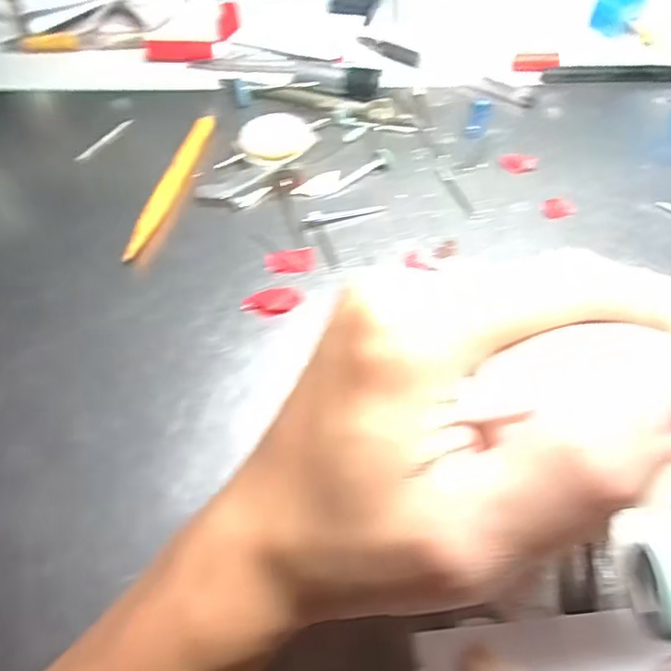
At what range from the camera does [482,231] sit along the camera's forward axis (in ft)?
0.941

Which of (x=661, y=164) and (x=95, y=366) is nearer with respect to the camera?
(x=95, y=366)

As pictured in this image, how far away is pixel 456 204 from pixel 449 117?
0.075 metres

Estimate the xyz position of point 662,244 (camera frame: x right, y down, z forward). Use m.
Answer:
(0.165, -0.046, 0.277)

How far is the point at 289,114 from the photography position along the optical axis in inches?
13.16

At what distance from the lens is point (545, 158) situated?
31.6 centimetres

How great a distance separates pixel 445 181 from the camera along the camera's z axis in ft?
1.012

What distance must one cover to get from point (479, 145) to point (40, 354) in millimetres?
264

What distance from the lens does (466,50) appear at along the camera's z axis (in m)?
0.374

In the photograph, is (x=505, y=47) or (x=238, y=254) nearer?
(x=238, y=254)

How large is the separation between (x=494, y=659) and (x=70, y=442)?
0.621 feet

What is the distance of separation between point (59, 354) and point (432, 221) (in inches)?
7.87

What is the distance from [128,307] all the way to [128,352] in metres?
0.027

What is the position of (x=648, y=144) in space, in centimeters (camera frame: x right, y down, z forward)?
(18.2, -11.1, 32.0)

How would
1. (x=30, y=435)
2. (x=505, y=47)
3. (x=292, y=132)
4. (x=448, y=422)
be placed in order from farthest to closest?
(x=505, y=47) > (x=292, y=132) > (x=30, y=435) > (x=448, y=422)

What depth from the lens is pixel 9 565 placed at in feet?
0.713

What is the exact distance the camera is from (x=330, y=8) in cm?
40.8

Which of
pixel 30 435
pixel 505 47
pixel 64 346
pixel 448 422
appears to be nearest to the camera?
pixel 448 422

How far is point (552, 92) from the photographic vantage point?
1.156ft

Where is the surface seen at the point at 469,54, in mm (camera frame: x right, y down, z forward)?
(91, -191, 373)

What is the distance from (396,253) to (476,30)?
20.4cm

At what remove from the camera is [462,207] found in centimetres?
29.7

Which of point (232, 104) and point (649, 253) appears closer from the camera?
point (649, 253)
